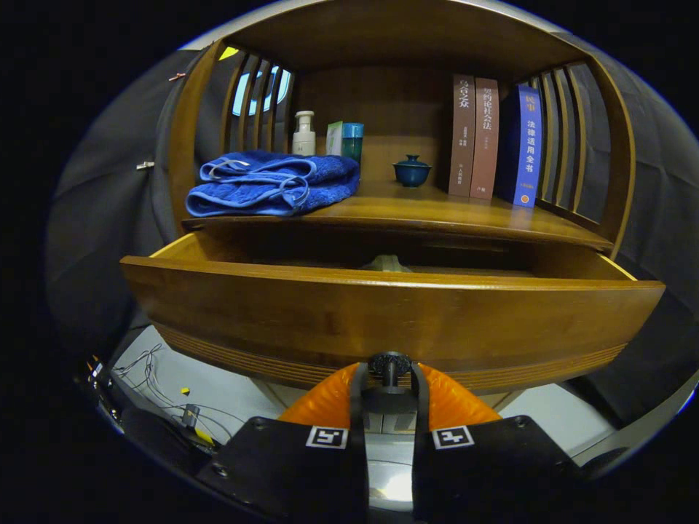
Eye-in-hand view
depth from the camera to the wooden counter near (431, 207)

24.2 centimetres

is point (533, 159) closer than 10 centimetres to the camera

No

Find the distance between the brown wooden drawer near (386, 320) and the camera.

12.4 centimetres

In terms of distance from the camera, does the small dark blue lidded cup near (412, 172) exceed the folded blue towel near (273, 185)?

Yes

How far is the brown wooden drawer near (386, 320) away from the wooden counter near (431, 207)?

17.1 centimetres

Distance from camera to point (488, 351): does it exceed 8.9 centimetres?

Yes

